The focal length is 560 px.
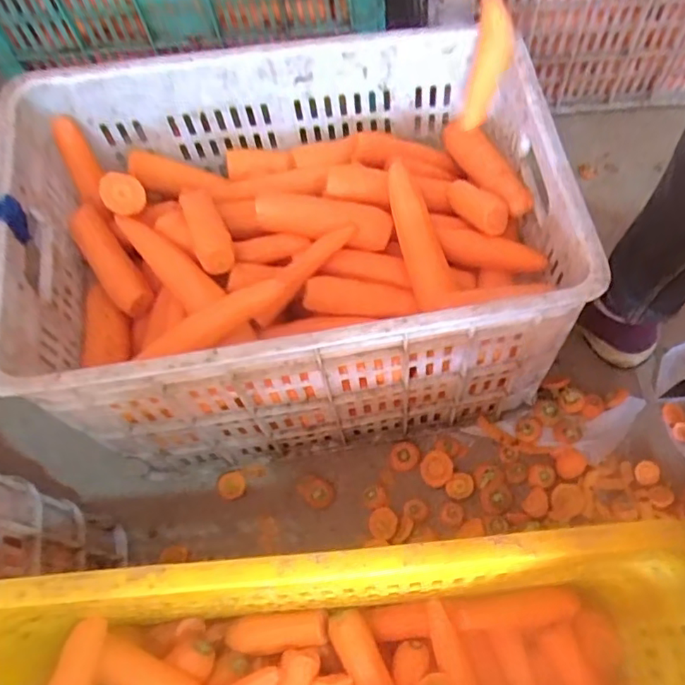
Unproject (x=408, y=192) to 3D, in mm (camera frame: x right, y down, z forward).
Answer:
(72, -145, 594)

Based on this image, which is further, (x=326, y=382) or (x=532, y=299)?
(x=326, y=382)

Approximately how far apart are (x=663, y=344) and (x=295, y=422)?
548mm

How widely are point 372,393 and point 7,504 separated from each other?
0.34m

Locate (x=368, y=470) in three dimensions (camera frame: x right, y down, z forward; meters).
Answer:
(0.036, 0.167, 0.696)

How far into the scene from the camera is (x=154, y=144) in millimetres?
752

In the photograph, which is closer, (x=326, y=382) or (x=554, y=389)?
(x=326, y=382)

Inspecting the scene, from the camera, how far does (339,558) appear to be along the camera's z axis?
0.35 m

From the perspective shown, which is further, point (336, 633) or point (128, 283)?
point (128, 283)

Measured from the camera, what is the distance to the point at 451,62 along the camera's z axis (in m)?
0.67

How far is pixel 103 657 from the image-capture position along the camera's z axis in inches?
17.61

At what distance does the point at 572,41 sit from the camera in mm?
875

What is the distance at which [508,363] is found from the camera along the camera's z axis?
0.57 metres

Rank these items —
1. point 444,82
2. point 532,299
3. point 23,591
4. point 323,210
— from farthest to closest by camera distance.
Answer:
point 444,82
point 323,210
point 532,299
point 23,591

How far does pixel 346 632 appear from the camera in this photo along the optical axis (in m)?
0.48

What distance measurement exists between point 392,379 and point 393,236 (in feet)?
0.51

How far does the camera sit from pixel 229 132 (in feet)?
2.42

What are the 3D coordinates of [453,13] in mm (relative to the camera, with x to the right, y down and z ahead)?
(162, -442, 843)

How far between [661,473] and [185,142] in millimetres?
706

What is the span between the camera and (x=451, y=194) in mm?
639

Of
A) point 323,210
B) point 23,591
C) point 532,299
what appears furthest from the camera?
point 323,210

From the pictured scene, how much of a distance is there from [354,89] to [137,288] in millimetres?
328

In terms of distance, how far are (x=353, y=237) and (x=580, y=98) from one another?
1.953 ft
